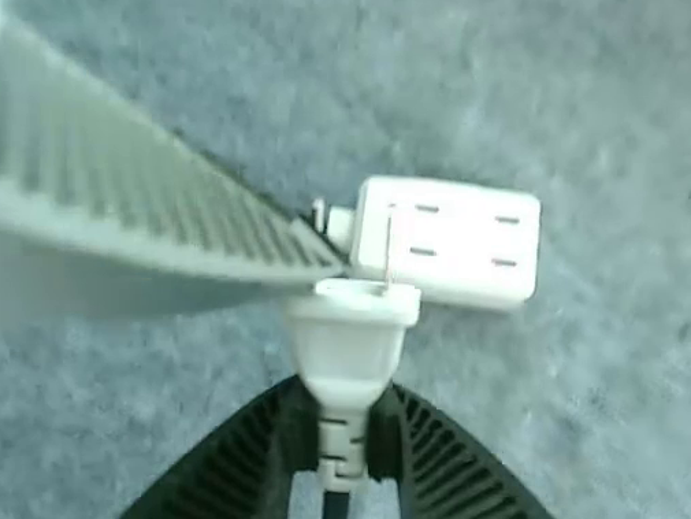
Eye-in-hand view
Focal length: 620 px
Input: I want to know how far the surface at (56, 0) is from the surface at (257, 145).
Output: That's roughly 72 millimetres.
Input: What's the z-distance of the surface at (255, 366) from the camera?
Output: Estimated at 163 millimetres.
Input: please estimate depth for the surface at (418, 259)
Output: The depth is 157 millimetres.
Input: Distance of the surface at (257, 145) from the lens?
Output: Depth: 180 millimetres.
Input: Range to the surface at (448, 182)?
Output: I'd say 166 millimetres.
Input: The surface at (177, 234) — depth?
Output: Roughly 68 millimetres.
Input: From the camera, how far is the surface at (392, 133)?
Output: It's roughly 184 millimetres from the lens.
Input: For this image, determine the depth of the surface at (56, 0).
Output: About 186 millimetres.
